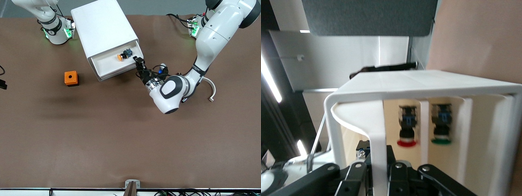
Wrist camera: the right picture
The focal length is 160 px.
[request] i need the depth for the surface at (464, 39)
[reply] approx. 0.405 meters
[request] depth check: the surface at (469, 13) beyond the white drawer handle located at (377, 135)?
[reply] yes
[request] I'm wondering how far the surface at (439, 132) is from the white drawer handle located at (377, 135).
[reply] approx. 0.209 meters
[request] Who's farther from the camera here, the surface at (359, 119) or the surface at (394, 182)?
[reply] the surface at (359, 119)
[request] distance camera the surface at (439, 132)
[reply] approx. 0.306 meters
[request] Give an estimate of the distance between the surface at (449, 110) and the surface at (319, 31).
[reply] approx. 2.653 meters
